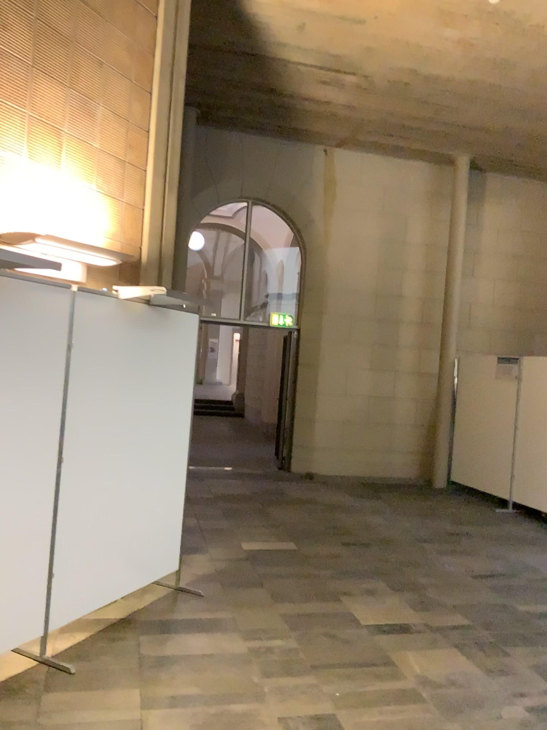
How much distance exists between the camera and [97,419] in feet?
11.1

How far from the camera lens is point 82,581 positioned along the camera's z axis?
337 centimetres

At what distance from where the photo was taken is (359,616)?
12.8ft

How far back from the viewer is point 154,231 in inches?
160

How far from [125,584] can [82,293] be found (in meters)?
1.81

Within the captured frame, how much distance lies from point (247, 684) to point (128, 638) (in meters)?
0.79

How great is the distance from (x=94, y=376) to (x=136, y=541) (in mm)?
1163

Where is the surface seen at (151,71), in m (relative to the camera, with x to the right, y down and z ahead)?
(-0.80, -1.88, 3.97)

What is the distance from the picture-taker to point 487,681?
3221 mm

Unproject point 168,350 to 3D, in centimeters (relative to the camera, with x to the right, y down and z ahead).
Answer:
(-68, -4, 391)

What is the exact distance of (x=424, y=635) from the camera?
12.1 ft

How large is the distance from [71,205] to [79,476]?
4.95ft

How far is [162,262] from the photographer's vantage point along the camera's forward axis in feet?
13.6

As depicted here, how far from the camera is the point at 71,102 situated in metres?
3.38

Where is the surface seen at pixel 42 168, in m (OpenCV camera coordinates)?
(-1.23, -1.01, 3.22)

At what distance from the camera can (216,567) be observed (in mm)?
4523

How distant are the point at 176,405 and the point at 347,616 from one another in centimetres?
175

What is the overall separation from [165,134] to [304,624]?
3270 millimetres
